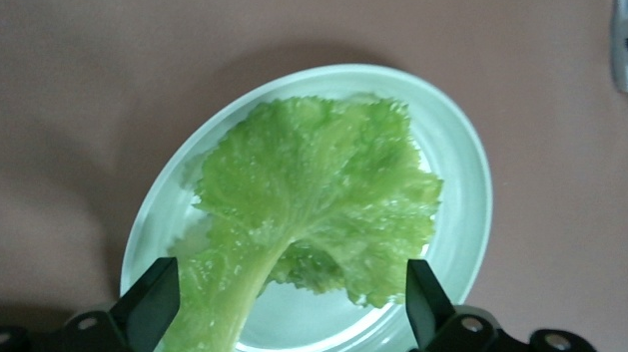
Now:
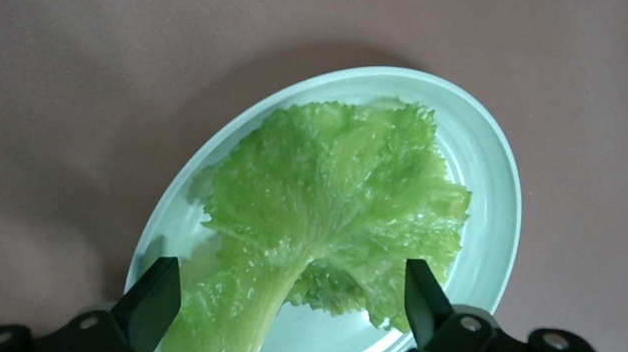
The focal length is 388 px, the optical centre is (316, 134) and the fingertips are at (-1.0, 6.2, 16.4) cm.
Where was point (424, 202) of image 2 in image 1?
[398, 189]
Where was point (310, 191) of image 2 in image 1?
[292, 178]
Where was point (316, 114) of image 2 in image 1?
[298, 107]
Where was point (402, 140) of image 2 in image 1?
[378, 131]
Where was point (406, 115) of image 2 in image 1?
[381, 108]
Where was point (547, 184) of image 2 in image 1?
[520, 176]
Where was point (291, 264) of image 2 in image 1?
[274, 244]
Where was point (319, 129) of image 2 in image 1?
[301, 121]
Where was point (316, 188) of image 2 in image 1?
[298, 175]
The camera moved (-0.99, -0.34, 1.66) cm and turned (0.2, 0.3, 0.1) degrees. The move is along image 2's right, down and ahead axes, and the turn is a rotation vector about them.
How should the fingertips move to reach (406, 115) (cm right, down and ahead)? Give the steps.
In image 1: (381, 108)
Lens distortion: small
Without the rotation = (381, 108) rotated by (-0.2, -0.3, -0.1) degrees = (379, 109)
Shift in x = 379 - 406 = -27 px
Pixels from centre = 379 - 316 = 63 px
Depth = (focal length · move right - pixels from centre · move ahead) / shift = (388 · (-0.99) - 63 · 1.66) / (-27) = (-384.12 - 104.58) / (-27) = -488.7 / (-27) = 18.1 cm
Right of the camera = (x - centre x) · depth / focal length = (406 - 316) · 18.1 / 388 = 4.2 cm
Down from the camera = (y - centre y) · depth / focal length = (115 - 134) · 18.1 / 388 = -0.9 cm
Offset = (right, down, depth) - fingertips = (4.2, -0.9, 18.1) - (-1.0, 6.2, 16.4) = (5.2, -7.1, 1.7) cm
Would closing now pinch that exact spot? no
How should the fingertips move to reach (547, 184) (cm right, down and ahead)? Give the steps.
In image 1: (520, 176)
Lens distortion: small
Without the rotation = (520, 176) rotated by (-0.2, -0.3, -0.1) degrees = (518, 177)
Shift in x = 518 - 547 = -29 px
Pixels from centre = 518 - 316 = 202 px
Depth = (focal length · move right - pixels from centre · move ahead) / shift = (388 · (-0.99) - 202 · 1.66) / (-29) = (-384.12 - 335.32) / (-29) = -719.44 / (-29) = 24.8 cm
Right of the camera = (x - centre x) · depth / focal length = (547 - 316) · 24.8 / 388 = 14.8 cm
Down from the camera = (y - centre y) · depth / focal length = (184 - 134) · 24.8 / 388 = 3.2 cm
Offset = (right, down, depth) - fingertips = (14.8, 3.2, 24.8) - (-1.0, 6.2, 16.4) = (15.8, -3.0, 8.4) cm
Would closing now pinch that exact spot? no
